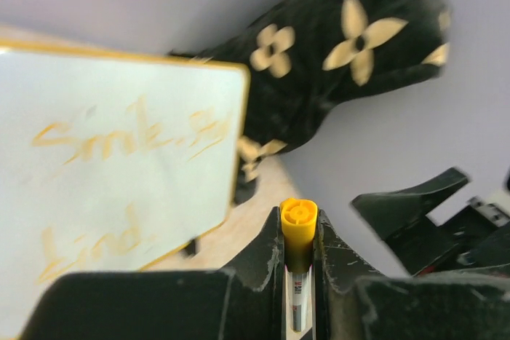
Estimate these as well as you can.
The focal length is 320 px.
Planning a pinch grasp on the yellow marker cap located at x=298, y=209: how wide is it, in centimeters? around 1.0 centimeters
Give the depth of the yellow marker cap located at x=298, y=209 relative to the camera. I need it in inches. around 4.1 inches
